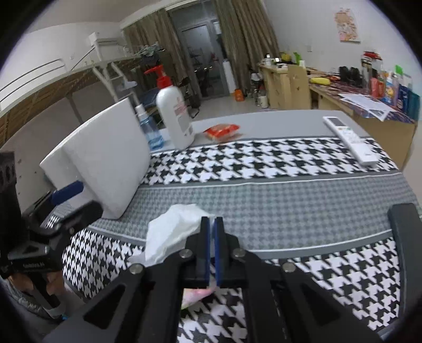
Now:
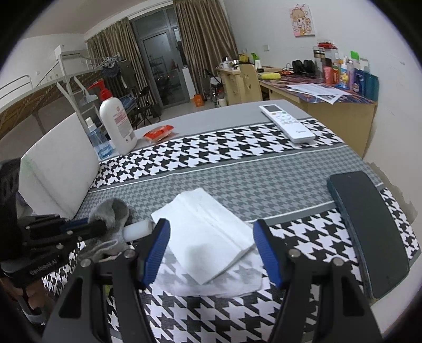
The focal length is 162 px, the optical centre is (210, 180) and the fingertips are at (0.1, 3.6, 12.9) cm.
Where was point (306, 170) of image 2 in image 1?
[373, 196]
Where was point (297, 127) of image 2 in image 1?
[364, 149]
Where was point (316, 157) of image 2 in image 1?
[379, 183]
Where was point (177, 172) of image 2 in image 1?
[255, 182]
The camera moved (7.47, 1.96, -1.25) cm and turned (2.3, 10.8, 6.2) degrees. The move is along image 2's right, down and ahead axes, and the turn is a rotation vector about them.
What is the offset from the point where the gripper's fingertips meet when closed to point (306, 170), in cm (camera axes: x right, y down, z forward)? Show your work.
Match in image 1: (373, 196)
Lens distortion: too large to triangulate
Depth by eye ≈ 20.0 cm
Right of the camera ≈ 13.6 cm
Down from the camera ≈ -1.3 cm
From the fingertips = (right, down, depth) - fingertips = (13.6, -1.3, 20.0) - (0.1, 3.6, 12.9) = (13.5, -4.9, 7.1) cm
Between the fingers? no
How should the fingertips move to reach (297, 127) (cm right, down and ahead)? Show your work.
Match in image 1: (364, 149)
Lens distortion: too large to triangulate
Depth by eye ≈ 25.5 cm
Right of the camera ≈ 15.8 cm
Down from the camera ≈ -9.5 cm
From the fingertips = (right, down, depth) - fingertips = (15.8, -9.5, 25.5) - (0.1, 3.6, 12.9) = (15.7, -13.1, 12.6) cm
Between the fingers? no
